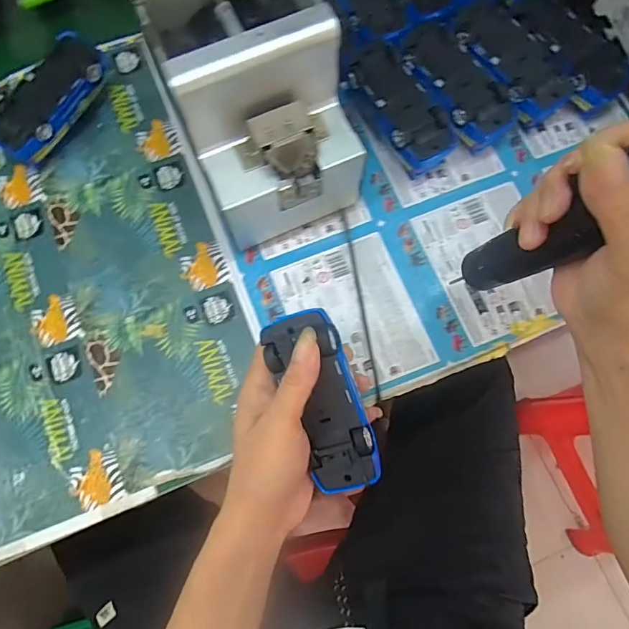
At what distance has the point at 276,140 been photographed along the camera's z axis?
13.22 inches

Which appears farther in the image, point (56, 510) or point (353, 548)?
point (353, 548)

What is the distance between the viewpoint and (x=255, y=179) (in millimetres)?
353

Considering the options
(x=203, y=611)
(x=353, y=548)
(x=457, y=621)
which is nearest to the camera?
(x=203, y=611)

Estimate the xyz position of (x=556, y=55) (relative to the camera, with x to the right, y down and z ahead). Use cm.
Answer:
(22.8, -24.4, 43.5)

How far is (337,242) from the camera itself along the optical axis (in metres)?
0.425

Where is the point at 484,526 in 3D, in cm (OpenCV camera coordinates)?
(19.6, 24.4, 51.5)

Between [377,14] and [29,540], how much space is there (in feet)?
1.841

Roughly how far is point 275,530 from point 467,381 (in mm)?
354

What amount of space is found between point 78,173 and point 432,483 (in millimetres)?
517

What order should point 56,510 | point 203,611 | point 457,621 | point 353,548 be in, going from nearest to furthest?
point 203,611 < point 56,510 < point 457,621 < point 353,548

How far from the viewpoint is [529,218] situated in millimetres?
264

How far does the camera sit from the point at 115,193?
43.4 cm

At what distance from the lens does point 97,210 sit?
0.428 meters

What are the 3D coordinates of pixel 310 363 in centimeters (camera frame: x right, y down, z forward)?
(-0.3, 3.2, 29.1)

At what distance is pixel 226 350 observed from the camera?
39.3 centimetres

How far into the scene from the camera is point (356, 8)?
1.472ft

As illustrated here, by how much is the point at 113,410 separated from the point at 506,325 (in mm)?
349

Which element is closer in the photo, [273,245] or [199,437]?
[199,437]

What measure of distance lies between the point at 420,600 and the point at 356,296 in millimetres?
350

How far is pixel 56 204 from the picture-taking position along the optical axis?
1.407 ft

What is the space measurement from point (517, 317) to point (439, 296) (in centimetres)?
7.0

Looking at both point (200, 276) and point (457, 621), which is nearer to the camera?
point (200, 276)
